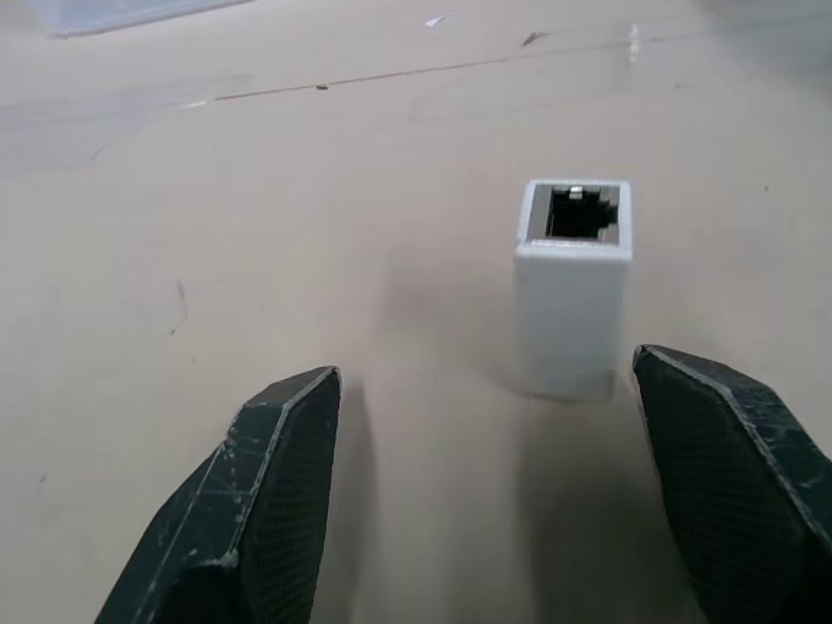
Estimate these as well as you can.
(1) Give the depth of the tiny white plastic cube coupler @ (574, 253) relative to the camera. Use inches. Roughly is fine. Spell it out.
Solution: three inches
